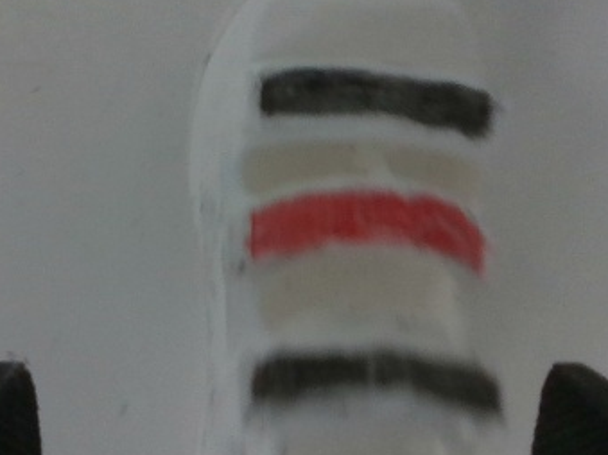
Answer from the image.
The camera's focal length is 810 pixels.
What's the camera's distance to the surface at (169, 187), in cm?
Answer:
around 16.7 cm
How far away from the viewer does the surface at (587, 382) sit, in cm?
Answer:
around 11.4 cm
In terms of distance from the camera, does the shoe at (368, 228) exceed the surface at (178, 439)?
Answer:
no
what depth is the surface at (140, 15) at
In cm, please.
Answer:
around 16.0 cm
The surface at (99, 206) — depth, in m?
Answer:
around 0.164 m
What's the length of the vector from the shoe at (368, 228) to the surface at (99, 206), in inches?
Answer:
around 2.3 in
